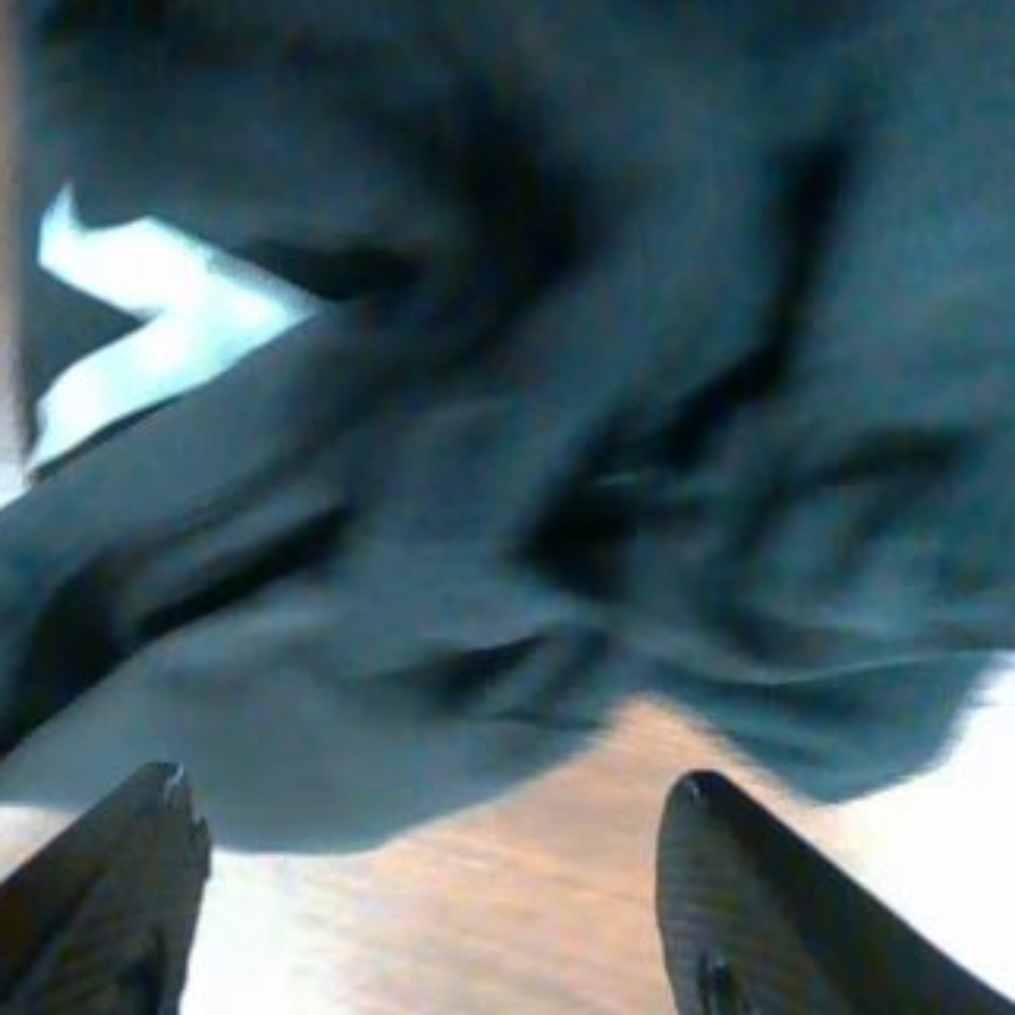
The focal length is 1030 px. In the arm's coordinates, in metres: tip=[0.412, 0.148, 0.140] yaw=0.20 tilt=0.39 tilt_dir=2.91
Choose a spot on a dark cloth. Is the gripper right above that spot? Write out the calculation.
Dark cloth: at (720, 197)
Going straight down, the gripper lands at: (643, 471)
Gap right in the image ≈ 0.011 m
Gap up in the image ≈ 0.053 m
Image right, in the arm's axes = (cos(yaw), sin(yaw)) = (cos(0.20), sin(0.20)) = (0.980, 0.199)
Image up, in the arm's axes = (-sin(yaw), cos(yaw)) = (-0.199, 0.980)
Move = gap right × image right + gap up × image up = 0.011 × (0.980, 0.199) + 0.053 × (-0.199, 0.980) = (0.000, 0.054) m
Target = tip + move = (0.412, 0.148) + (0.000, 0.054) = (0.412, 0.202) m
Distance to move = √(0.000² + 0.054²) = 0.054 m
Lined up (within 0.02 m)? 0.054 ≥ 0.02, so no
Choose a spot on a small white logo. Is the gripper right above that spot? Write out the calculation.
Small white logo: at (215, 304)
Going straight down, the gripper lands at: (643, 471)
Gap right in the image ≈ -0.080 m
Gap up in the image ≈ 0.032 m
Image right, in the arm's axes = (cos(yaw), sin(yaw)) = (cos(0.20), sin(0.20)) = (0.980, 0.199)
Image up, in the arm's axes = (-sin(yaw), cos(yaw)) = (-0.199, 0.980)
Move = gap right × image right + gap up × image up = -0.080 × (0.980, 0.199) + 0.032 × (-0.199, 0.980) = (-0.085, 0.015) m
Target = tip + move = (0.412, 0.148) + (-0.085, 0.015) = (0.327, 0.163) m
Distance to move = √((-0.085)² + 0.015²) = 0.086 m
Lined up (within 0.02 m)? 0.086 ≥ 0.02, so no
